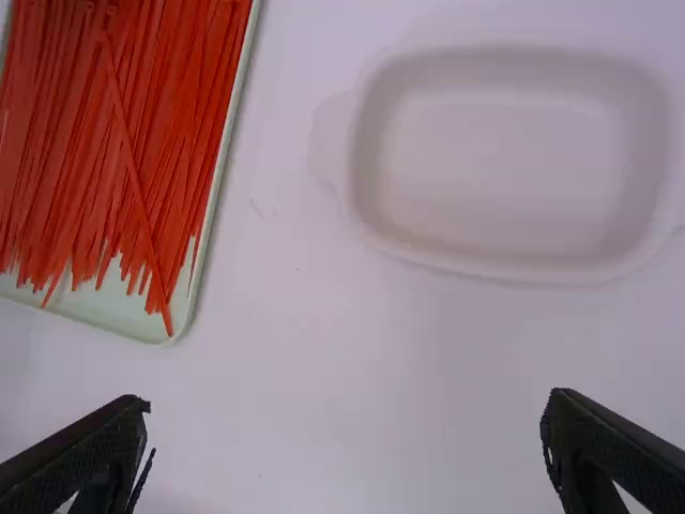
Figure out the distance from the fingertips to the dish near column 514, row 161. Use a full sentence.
Distance from the claw tips to the dish near column 514, row 161 is estimated at 24.3 centimeters.
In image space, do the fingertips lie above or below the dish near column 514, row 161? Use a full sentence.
The fingertips appear below the dish near column 514, row 161 in the picture.
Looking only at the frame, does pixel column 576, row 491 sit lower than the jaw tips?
Yes.
